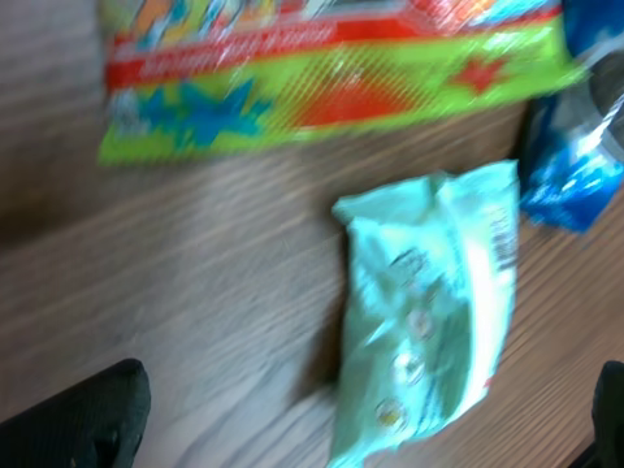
With respect to the gripper tips, the lateral displacement of the pasta packet seen at [241, 73] is 3 centimeters to the left.
Seen from the camera, the pasta packet seen at [241, 73] lies at a depth of 12 centimeters.
